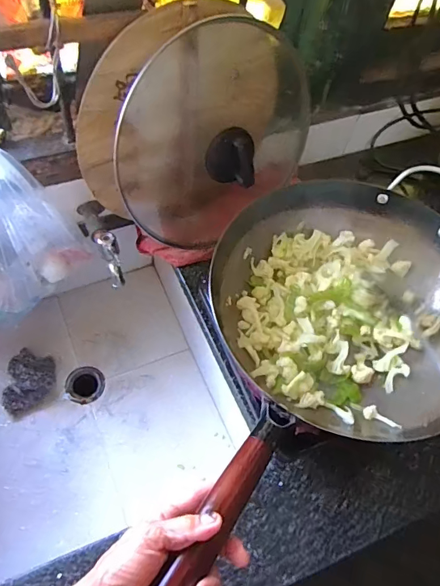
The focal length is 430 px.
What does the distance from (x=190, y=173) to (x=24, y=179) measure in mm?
233

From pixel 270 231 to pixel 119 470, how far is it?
0.434 meters

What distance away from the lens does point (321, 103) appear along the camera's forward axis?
74.4 centimetres

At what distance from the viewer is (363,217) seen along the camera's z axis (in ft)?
2.013

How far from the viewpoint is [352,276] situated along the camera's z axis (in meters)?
0.574

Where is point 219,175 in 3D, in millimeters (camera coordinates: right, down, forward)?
(-2, -154, 581)

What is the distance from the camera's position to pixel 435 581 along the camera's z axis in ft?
3.392

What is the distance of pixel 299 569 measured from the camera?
47.4 cm

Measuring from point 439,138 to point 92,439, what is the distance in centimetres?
80.3

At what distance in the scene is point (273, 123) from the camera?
67.9 cm

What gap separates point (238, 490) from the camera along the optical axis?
35.6 centimetres

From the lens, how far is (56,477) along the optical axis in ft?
2.133

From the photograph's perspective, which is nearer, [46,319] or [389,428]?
[389,428]

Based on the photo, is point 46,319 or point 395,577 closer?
point 46,319

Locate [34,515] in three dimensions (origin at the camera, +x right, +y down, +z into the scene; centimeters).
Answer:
(-27.8, 33.5, 61.6)

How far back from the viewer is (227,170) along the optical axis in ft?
1.896

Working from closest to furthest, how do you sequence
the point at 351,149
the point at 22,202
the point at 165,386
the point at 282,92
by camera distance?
the point at 22,202 → the point at 282,92 → the point at 165,386 → the point at 351,149

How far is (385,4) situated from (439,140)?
27.6 centimetres

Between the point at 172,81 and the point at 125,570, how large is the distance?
52.3 cm

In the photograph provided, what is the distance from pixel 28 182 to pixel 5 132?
90mm

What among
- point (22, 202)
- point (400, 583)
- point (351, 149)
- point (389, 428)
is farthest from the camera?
point (400, 583)

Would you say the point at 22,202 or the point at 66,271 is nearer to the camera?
the point at 22,202

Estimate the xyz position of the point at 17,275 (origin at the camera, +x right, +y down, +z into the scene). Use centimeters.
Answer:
(-30.2, -2.5, 62.5)
